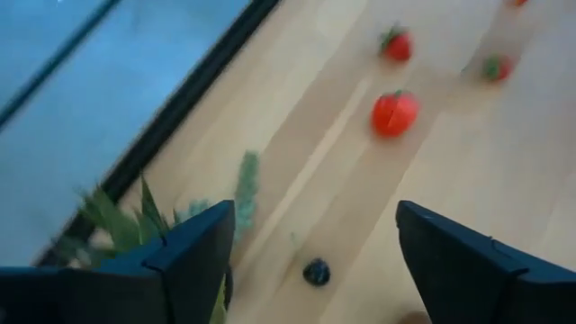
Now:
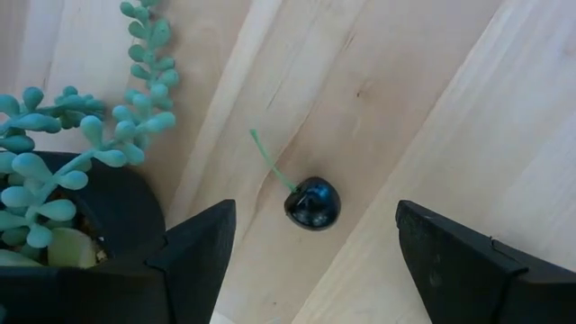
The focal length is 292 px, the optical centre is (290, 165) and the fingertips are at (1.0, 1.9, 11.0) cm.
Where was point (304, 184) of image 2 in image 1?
[313, 260]
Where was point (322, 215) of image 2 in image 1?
[323, 275]
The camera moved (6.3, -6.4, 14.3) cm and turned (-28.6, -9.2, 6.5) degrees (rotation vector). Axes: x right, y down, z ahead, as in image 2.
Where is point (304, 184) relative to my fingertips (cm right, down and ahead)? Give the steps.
Same point in image 1: (313, 260)
Lens distortion: small
With the camera's turn undone = (313, 260) rotated by (28.6, 9.2, -6.5) degrees = (363, 105)
Disparity in y = 105 - 184 = -79 px
Pixels from centre = 105 - 165 = -60 px
Depth = (focal length × move down - pixels from centre × move ahead) / disparity = (292 × (-6.4) - (-60) × 14.3) / (-79) = (-1868.8 - (-858)) / (-79) = -1010.8 / (-79) = 12.8 cm
Right of the camera = (x - centre x) × depth / focal length = (304 - 290) × 12.8 / 292 = 0.6 cm
Down from the camera = (y - centre y) × depth / focal length = (184 - 165) × 12.8 / 292 = 0.8 cm
From the fingertips = (right, down, depth) - fingertips = (0.6, 0.8, 12.8) - (1.0, 1.9, 11.0) = (-0.4, -1.1, 1.8) cm
Between the fingers? no
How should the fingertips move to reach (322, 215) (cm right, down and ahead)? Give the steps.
Same point in image 1: (323, 275)
Lens distortion: small
With the camera's turn undone = (323, 275) rotated by (28.6, 9.2, -6.5) degrees = (373, 118)
Disparity in y = 118 - 215 = -97 px
Pixels from centre = 118 - 165 = -47 px
Depth = (focal length × move down - pixels from centre × move ahead) / disparity = (292 × (-6.4) - (-47) × 14.3) / (-97) = (-1868.8 - (-672.1)) / (-97) = -1196.7 / (-97) = 12.3 cm
Right of the camera = (x - centre x) × depth / focal length = (322 - 290) × 12.3 / 292 = 1.3 cm
Down from the camera = (y - centre y) × depth / focal length = (215 - 165) × 12.3 / 292 = 2.1 cm
From the fingertips = (right, down, depth) - fingertips = (1.3, 2.1, 12.3) - (1.0, 1.9, 11.0) = (0.3, 0.2, 1.3) cm
Between the fingers? maybe
